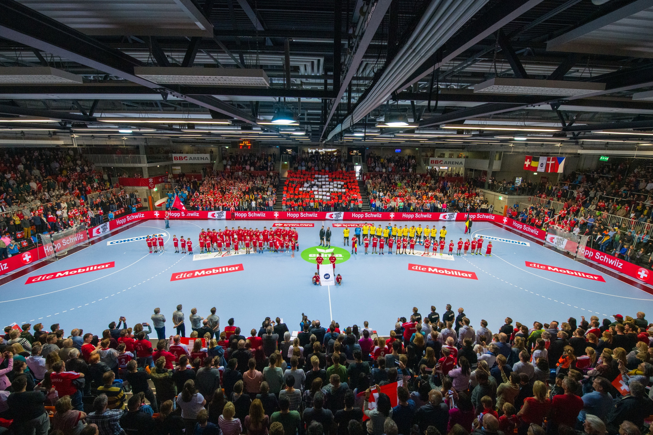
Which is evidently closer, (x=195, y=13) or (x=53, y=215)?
(x=195, y=13)

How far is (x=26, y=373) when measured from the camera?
16.5 ft

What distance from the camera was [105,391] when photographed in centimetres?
414

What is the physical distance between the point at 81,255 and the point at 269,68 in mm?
15151

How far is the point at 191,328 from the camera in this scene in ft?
30.5

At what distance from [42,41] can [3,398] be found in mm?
5218

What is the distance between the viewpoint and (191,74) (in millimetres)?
3420

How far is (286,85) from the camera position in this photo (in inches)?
246

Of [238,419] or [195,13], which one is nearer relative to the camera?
[195,13]

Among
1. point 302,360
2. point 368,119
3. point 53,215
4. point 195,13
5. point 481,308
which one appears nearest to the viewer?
point 195,13

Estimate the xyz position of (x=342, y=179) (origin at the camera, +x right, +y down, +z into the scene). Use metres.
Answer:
(1.64, -3.97, 29.66)

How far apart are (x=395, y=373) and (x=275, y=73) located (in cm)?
685

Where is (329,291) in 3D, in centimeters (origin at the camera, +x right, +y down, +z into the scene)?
(11, 301, 1166)

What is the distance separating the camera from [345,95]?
37.9 ft

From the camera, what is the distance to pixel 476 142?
23422 millimetres

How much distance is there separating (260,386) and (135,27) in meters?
5.05

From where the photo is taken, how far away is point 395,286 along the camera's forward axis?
477 inches

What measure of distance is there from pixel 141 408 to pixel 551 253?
20398 mm

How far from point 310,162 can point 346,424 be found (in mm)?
28982

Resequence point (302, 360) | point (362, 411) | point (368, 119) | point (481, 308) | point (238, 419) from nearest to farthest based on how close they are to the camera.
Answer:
1. point (238, 419)
2. point (362, 411)
3. point (302, 360)
4. point (481, 308)
5. point (368, 119)

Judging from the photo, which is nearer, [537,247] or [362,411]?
[362,411]

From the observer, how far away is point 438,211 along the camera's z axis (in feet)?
82.4

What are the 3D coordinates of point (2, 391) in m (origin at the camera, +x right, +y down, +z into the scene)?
(-4.95, 2.66, 4.39)
